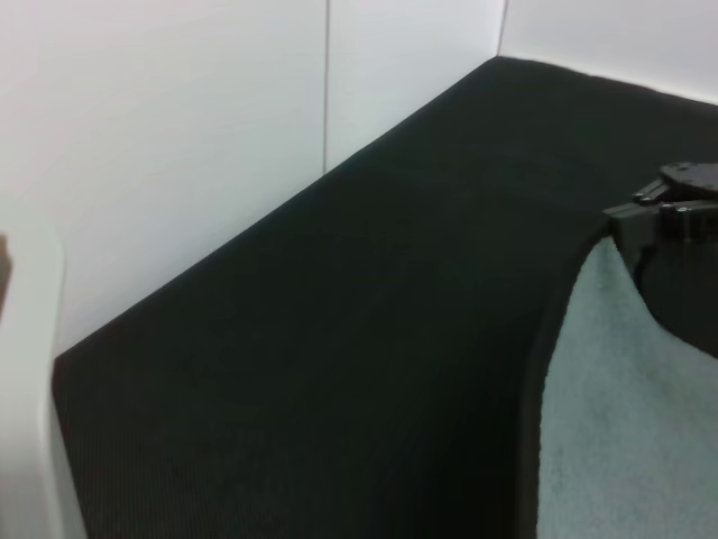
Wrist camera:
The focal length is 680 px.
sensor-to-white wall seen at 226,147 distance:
41.0 centimeters
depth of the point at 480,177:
53.8 centimeters
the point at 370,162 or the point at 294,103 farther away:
the point at 370,162
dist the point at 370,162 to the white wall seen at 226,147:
16.5 centimeters
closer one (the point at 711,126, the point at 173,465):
the point at 173,465
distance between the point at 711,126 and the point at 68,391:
61.5 centimeters
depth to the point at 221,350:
35.3 centimeters
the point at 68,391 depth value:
32.5 centimeters
